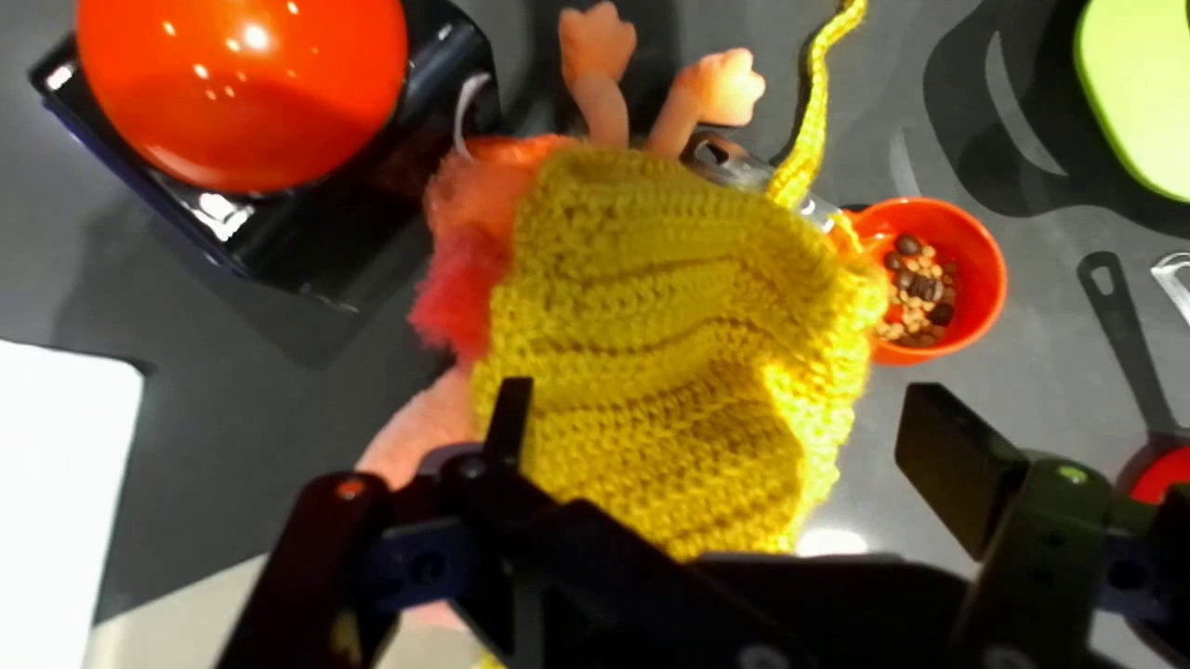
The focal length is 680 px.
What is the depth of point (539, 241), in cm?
18.9
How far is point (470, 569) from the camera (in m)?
0.115
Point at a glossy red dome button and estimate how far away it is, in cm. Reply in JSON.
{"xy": [245, 86], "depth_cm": 18.5}
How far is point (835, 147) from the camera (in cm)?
30.0
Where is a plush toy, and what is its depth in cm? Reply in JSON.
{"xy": [634, 284], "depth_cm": 19.4}
